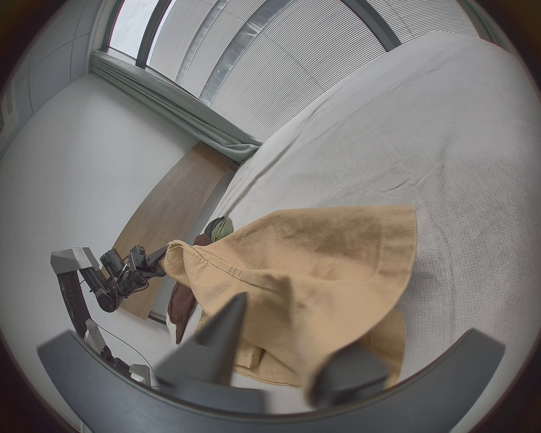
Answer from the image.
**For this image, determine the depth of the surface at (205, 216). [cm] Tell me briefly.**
The depth of the surface at (205, 216) is 109.7cm.

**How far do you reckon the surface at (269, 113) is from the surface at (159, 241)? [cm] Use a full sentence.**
From the surface at (269, 113) to the surface at (159, 241) it is 123.3cm.

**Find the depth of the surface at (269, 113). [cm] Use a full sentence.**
Looking through the camera, the surface at (269, 113) is about 101.5cm away.

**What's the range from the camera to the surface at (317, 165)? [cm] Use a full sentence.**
The camera sees the surface at (317, 165) at a depth of 30.3cm.

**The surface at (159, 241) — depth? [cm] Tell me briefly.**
The surface at (159, 241) lies at roughly 80.6cm from the camera.

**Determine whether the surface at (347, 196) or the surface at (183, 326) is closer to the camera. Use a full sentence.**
When the surface at (347, 196) and the surface at (183, 326) are compared by distance to the camera, the closer is the surface at (347, 196).

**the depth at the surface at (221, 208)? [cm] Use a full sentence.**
Looking through the camera, the surface at (221, 208) is about 88.5cm away.

